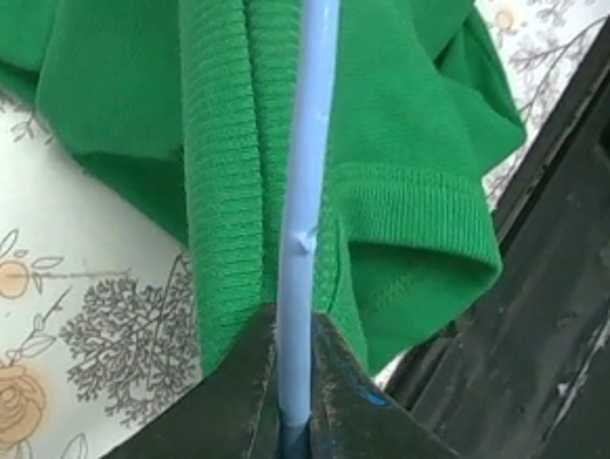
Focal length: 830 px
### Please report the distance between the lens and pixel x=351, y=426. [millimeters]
89 mm

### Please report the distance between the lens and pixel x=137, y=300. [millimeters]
297 mm

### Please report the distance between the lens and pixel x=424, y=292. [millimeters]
245 mm

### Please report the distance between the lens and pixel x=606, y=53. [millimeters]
415 mm

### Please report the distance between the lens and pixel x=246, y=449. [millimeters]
82 mm

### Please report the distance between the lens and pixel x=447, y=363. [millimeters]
350 mm

